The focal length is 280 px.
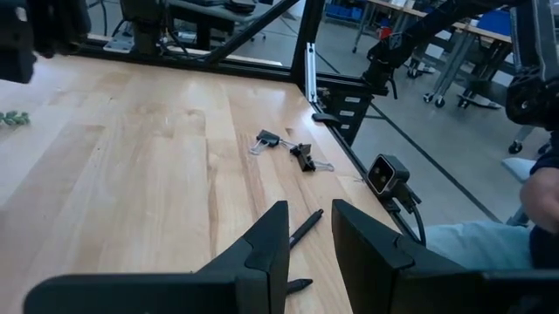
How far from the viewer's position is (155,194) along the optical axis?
318mm

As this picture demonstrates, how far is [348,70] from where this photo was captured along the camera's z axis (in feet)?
12.725

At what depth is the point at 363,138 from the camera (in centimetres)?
254.1

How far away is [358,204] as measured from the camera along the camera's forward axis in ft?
1.241

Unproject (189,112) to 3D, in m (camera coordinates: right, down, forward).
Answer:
(-0.161, -0.082, 0.491)

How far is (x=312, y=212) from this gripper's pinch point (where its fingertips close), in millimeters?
244

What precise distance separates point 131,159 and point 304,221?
0.759 feet

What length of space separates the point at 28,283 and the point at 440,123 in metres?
3.741

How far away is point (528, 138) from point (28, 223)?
13.361 feet

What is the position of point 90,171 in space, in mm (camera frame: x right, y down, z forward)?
(-222, 13, 325)

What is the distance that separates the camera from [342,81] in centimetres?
78.8

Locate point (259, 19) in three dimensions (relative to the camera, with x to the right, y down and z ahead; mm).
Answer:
(-50, -318, 638)

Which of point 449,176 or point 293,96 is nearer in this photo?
point 293,96

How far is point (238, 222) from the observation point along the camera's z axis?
308 millimetres

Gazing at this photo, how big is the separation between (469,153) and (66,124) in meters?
3.180

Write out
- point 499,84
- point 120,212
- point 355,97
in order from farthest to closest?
point 499,84, point 355,97, point 120,212

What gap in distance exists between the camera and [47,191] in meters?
0.288

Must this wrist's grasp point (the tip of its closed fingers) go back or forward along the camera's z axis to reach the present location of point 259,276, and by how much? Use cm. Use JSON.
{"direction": "back", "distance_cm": 5.6}

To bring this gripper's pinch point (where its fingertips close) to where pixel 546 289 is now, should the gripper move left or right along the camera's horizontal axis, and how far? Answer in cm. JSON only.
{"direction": "right", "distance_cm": 2.3}

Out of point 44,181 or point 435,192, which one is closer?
point 44,181

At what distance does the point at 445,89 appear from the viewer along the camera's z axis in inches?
146.51

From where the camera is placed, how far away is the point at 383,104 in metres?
3.447

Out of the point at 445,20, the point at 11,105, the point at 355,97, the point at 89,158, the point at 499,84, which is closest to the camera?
the point at 89,158

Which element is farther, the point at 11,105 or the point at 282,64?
the point at 282,64

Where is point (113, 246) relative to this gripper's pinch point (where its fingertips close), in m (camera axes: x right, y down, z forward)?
(-0.162, 0.059, 0.144)

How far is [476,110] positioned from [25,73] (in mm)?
4946

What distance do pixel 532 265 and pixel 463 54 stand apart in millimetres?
3840
